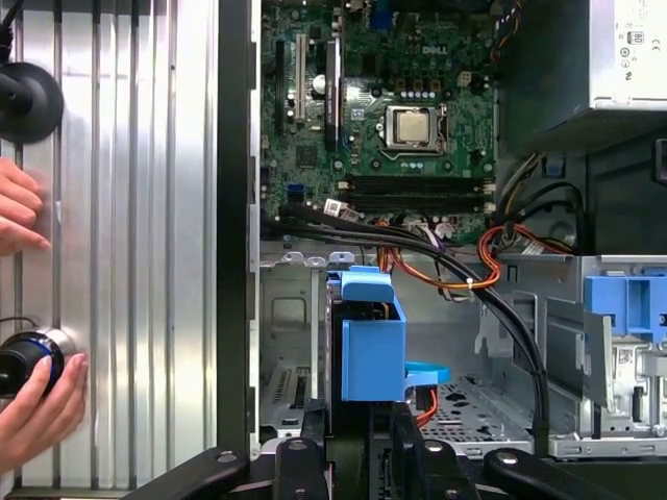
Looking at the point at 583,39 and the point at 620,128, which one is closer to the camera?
the point at 583,39

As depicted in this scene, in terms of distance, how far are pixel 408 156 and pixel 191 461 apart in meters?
0.375

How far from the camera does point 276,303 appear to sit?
43.4cm

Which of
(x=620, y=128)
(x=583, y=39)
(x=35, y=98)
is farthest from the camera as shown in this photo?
(x=35, y=98)

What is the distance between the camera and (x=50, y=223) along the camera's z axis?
425 millimetres

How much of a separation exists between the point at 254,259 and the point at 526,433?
0.760 ft

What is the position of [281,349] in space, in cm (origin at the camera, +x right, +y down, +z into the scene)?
(-5.5, 9.9, 43.4)

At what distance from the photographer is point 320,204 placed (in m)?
0.422

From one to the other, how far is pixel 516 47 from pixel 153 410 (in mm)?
525

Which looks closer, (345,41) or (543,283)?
(543,283)

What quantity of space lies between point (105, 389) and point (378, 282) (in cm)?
41.7

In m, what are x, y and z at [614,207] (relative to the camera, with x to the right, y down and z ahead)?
(0.274, -0.046, 0.399)

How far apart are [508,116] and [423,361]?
10.69 inches

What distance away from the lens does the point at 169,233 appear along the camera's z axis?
17.11 inches

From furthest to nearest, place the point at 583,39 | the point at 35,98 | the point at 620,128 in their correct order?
the point at 35,98 → the point at 620,128 → the point at 583,39

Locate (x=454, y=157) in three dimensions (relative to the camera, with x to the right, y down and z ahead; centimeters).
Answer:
(12.6, -10.1, 42.8)

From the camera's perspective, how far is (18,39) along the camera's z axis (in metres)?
0.427

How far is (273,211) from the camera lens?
41.8cm

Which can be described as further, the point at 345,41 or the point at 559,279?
the point at 345,41

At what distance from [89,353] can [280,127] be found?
12.23 inches

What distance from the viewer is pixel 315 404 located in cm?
14.6

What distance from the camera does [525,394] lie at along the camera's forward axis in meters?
0.365

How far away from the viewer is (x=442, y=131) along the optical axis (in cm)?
42.4
